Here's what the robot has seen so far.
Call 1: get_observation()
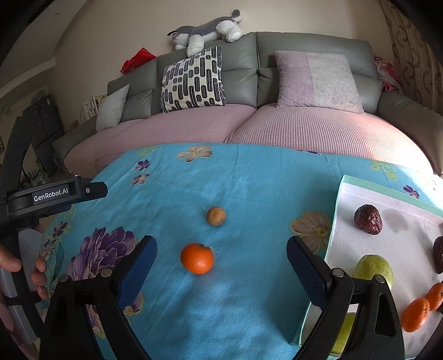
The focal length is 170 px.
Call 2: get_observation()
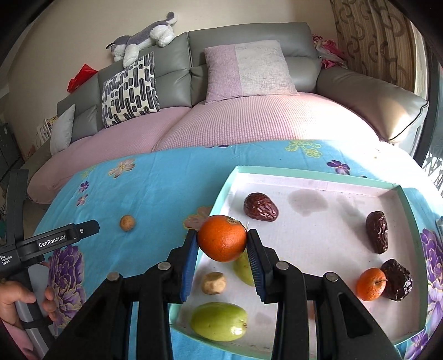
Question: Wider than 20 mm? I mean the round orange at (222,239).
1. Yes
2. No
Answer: 1. Yes

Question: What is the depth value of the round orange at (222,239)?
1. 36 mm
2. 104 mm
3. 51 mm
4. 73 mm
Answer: 2. 104 mm

